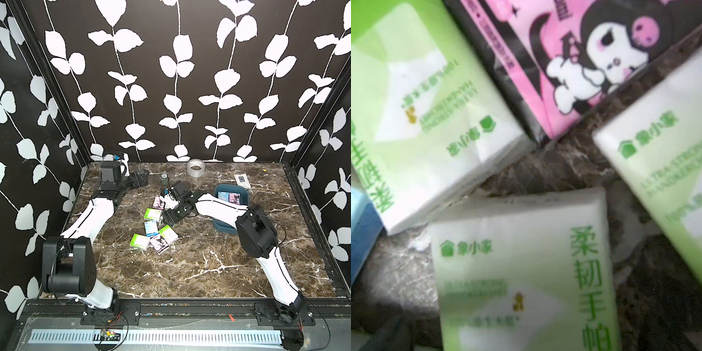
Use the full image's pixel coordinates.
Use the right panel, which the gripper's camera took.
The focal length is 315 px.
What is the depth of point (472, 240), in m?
0.092
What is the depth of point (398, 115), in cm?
9.7
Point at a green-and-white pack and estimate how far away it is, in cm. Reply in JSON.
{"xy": [525, 289], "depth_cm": 8.8}
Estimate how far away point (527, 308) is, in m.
0.088
